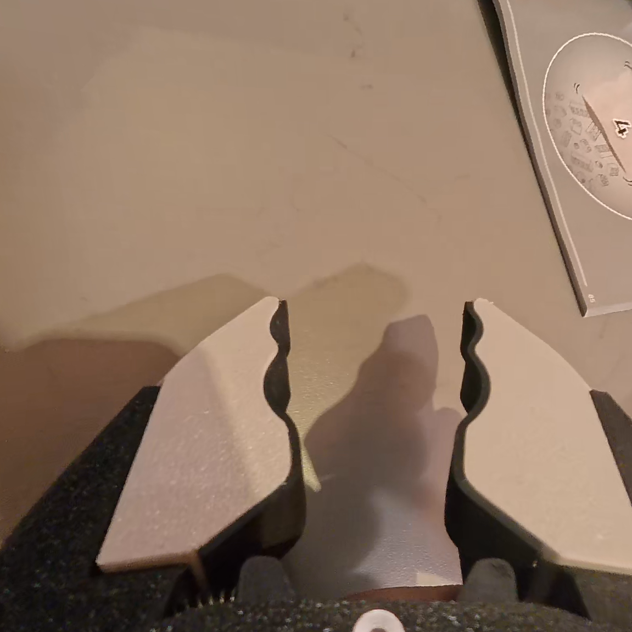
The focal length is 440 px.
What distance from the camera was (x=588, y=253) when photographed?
0.190 meters

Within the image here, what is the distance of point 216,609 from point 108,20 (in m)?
0.195

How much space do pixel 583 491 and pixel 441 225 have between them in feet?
0.434

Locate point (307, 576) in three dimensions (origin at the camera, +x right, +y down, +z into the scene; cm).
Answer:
(-0.2, 7.9, 13.2)

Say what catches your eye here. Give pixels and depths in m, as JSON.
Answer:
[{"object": "pale table", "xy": [136, 93], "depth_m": 0.168}]

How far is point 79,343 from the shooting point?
0.141 m

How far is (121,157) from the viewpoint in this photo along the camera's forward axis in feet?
0.526

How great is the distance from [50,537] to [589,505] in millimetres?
80

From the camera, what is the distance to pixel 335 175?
0.176 metres

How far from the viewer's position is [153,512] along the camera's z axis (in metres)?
0.070

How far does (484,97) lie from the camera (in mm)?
205

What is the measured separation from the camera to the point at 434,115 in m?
0.195

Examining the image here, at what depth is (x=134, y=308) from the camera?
5.76 inches

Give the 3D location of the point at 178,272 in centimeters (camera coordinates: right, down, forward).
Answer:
(-4.3, -1.4, 15.2)
